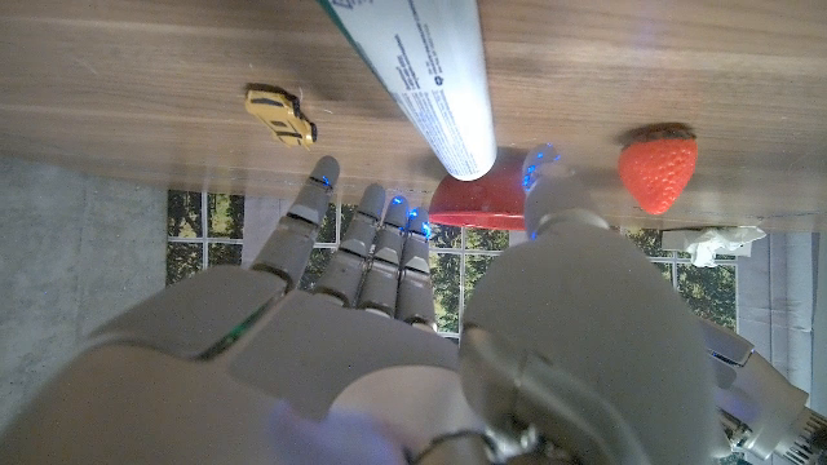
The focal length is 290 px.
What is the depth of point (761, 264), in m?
0.682
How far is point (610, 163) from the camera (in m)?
0.261
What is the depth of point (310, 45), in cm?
13.9
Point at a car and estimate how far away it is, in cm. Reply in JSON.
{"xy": [272, 105], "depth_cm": 18.2}
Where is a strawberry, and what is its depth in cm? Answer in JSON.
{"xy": [655, 163], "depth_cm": 18.3}
